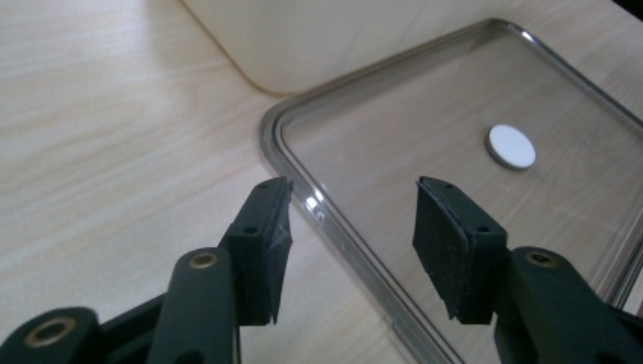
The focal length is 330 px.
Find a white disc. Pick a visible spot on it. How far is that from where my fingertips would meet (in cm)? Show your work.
Where the fingertips would meet: at (349, 204), depth ≈ 11.4 cm
White disc: at (510, 145), depth ≈ 23.0 cm
Ahead = object depth − fingertip depth = 23.0 − 11.4 = 11.6 cm
Right of the fingertips ≈ 12.3 cm
Down from the fingertips ≈ -3.4 cm
Distance = √(ahead² + right² + down²) = √(11.6² + 12.3² + (-3.4)²) = 17.2 cm
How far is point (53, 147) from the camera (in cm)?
15.5
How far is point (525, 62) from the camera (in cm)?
30.5
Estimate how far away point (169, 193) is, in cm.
15.9
